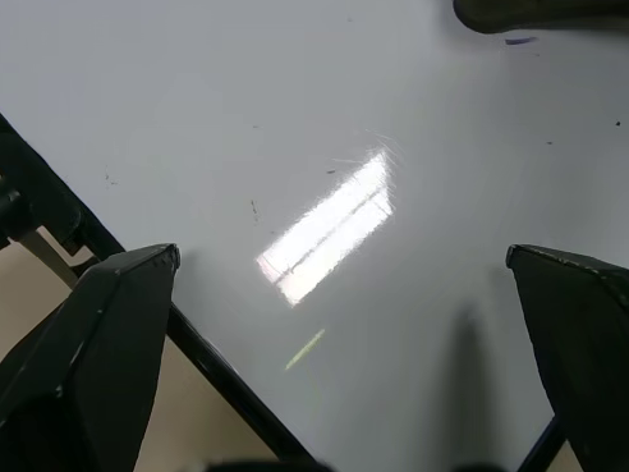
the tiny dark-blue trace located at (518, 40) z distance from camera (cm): 15.0
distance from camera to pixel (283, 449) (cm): 10.0
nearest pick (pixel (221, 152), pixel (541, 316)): pixel (541, 316)
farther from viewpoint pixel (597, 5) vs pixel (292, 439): pixel (597, 5)
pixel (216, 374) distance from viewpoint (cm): 10.4
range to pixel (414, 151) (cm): 13.1
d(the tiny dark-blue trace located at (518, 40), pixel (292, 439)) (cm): 12.9
